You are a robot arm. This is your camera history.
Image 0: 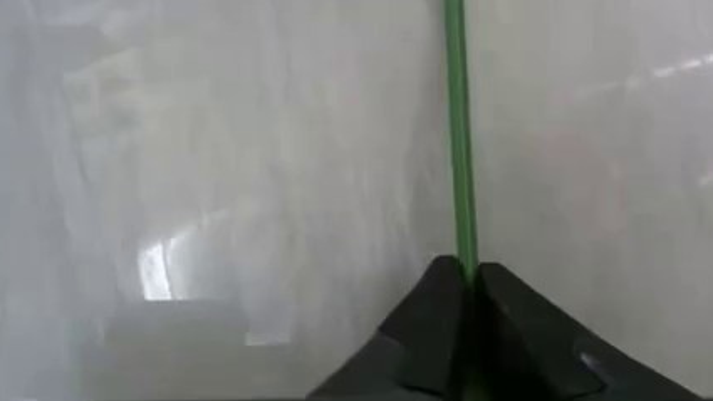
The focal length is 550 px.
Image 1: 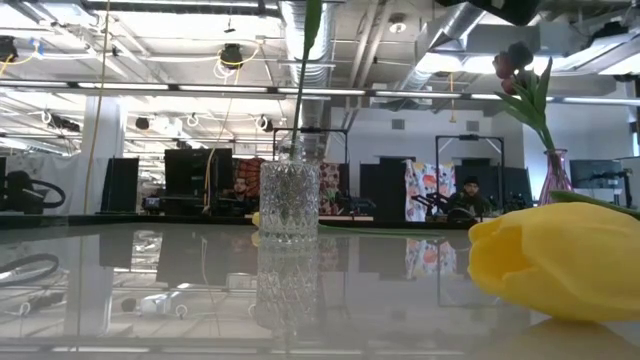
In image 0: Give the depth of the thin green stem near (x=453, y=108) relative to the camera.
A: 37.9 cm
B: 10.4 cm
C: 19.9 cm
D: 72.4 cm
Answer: B
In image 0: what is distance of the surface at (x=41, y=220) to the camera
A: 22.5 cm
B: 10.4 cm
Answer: B
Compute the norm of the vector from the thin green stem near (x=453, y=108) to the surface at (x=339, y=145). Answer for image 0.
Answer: 2.3 cm.
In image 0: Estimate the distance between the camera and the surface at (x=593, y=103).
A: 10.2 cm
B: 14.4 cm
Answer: A
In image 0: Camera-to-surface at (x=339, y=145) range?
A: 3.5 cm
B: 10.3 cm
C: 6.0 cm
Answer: B
